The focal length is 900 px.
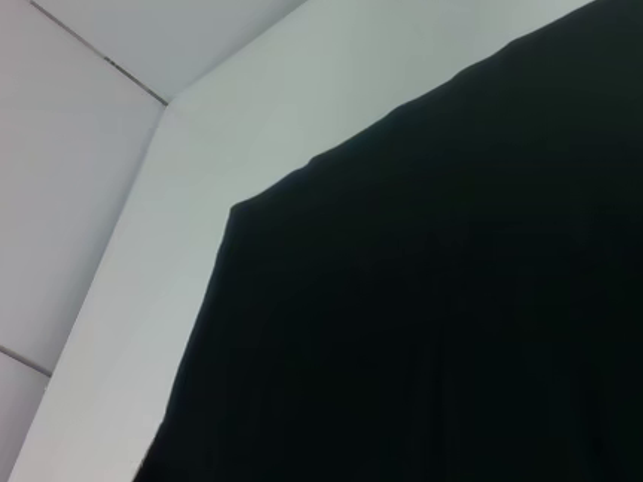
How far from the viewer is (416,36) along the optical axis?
0.810m

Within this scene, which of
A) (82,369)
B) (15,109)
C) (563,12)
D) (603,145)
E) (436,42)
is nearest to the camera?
(603,145)

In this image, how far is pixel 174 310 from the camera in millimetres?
890

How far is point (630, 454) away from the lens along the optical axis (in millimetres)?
403

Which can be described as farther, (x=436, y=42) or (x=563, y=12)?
(x=436, y=42)

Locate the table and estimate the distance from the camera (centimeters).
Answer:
[277,90], 100.9 centimeters

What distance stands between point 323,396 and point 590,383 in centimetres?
21.6

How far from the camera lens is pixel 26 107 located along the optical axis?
117.9 centimetres

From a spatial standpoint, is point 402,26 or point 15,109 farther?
point 15,109

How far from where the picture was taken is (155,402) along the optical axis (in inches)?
31.98

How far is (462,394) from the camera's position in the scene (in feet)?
1.665

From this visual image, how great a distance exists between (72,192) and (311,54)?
0.395 meters

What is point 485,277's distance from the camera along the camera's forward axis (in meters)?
0.546

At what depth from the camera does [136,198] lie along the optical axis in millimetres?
1187

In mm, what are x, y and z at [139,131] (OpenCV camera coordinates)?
(-254, -153, 1284)

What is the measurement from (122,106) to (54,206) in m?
0.192

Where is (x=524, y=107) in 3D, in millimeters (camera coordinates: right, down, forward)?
(140, -92, 613)

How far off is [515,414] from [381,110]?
14.89 inches

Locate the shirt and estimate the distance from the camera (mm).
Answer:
(529, 342), 489 mm
